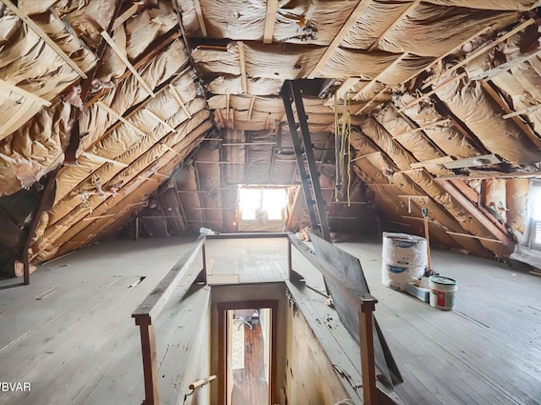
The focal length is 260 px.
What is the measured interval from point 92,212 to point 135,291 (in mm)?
1665

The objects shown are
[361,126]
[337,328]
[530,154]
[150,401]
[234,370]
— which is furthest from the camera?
[234,370]

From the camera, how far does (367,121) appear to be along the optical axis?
14.5ft

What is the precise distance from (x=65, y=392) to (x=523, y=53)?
4.07 metres

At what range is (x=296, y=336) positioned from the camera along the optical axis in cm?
314

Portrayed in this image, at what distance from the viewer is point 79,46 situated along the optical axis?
58.9 inches

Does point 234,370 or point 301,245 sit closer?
point 301,245

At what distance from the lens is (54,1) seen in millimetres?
1201

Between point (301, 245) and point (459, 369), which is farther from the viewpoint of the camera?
point (301, 245)

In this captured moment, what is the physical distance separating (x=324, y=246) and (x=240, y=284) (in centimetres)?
164

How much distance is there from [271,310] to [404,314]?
167 centimetres

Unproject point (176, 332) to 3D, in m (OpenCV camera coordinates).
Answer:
(-0.86, 1.17, 2.35)

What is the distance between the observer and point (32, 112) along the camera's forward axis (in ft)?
5.59

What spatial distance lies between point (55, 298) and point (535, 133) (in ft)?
18.3

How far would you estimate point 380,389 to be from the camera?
168 centimetres

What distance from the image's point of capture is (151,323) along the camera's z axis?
4.05 feet

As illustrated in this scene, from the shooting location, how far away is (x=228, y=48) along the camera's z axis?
7.39 ft

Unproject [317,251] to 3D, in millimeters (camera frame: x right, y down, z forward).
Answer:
(468, 494, 2707)

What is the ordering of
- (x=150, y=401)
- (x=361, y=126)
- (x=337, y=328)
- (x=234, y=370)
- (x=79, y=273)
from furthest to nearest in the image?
(x=234, y=370) > (x=361, y=126) > (x=79, y=273) > (x=337, y=328) > (x=150, y=401)

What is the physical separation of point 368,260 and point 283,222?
2.74 metres

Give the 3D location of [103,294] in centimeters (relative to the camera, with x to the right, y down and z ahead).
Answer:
(-208, 115, 319)

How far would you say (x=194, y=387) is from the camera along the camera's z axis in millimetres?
1934
